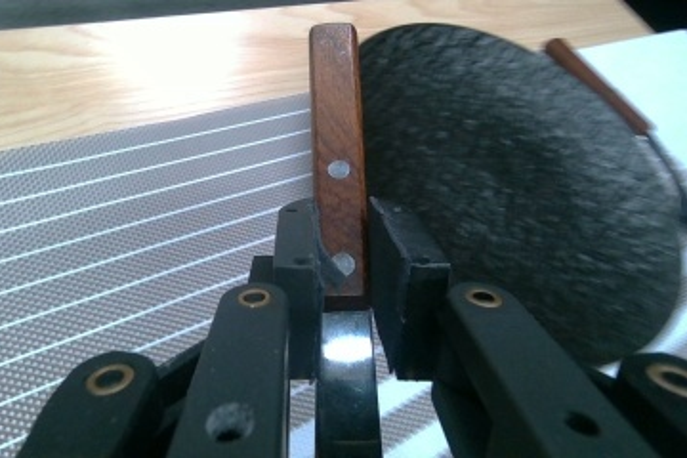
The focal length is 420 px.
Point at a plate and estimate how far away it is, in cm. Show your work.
Location: (516, 172)
Edge pixels: (368, 39), (668, 313)
Size in the image = √((668 - 368)² + (313 - 39)²) = 406 px
Actual size ≈ 20.5 cm
Depth = focal length × actual size / size in the image = 420 × 20.5 / 406 = 21.2 cm
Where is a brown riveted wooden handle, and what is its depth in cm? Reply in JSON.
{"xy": [334, 123], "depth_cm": 11.7}
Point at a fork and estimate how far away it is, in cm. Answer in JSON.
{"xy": [602, 86], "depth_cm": 29.2}
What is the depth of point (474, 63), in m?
0.259
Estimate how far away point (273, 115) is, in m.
0.221
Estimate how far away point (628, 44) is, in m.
0.357
